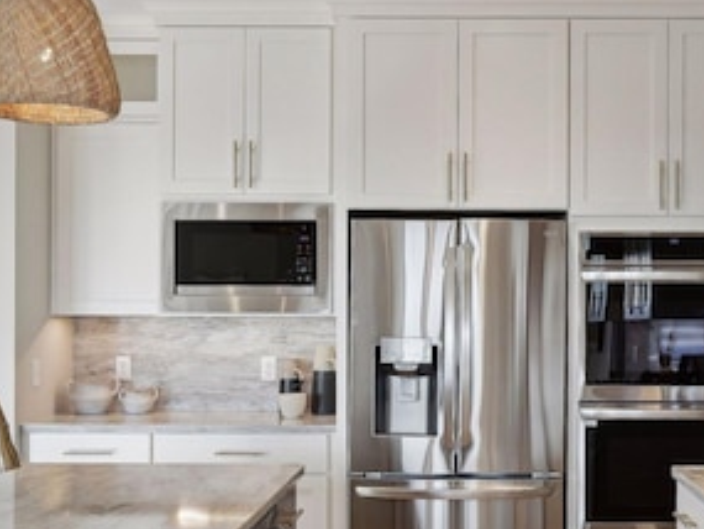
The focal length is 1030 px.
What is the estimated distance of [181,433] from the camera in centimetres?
433

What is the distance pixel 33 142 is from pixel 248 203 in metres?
0.97

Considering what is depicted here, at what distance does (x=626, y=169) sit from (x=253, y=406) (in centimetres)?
204

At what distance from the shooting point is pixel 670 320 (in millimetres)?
4079

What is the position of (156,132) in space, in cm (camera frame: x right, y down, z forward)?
(-85, -57, 475)

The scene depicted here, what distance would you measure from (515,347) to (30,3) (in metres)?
2.44

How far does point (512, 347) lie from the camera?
13.5ft

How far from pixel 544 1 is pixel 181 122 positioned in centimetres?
160

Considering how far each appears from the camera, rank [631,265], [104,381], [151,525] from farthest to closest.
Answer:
[104,381] > [631,265] > [151,525]

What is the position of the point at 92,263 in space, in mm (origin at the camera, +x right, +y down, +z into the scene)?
(-1145, 5, 4779)

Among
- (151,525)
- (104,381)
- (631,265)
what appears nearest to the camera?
(151,525)

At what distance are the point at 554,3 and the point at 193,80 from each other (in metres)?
1.55

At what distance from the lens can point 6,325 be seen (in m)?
4.47

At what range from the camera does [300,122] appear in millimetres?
4487

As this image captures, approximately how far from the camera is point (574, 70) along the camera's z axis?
4259 millimetres

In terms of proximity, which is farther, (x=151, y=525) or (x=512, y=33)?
(x=512, y=33)

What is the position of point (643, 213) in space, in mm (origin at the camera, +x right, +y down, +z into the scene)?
(1190, -208, 4147)

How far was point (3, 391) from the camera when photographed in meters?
4.45

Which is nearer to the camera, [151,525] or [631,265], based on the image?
[151,525]

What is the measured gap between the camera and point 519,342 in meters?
4.12

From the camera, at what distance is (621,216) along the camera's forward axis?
13.7 ft

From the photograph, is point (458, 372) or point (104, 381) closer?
point (458, 372)

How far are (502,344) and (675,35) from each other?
146cm
